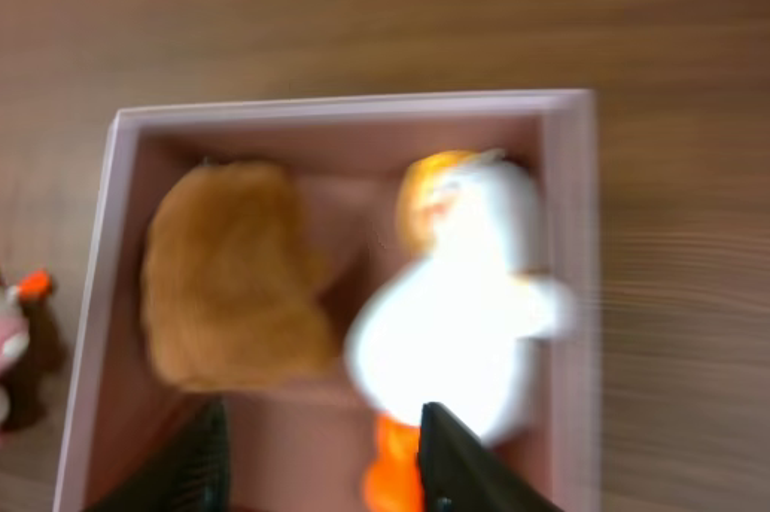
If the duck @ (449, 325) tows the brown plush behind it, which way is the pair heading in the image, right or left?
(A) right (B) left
(A)
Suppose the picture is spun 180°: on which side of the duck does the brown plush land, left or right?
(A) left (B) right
(B)
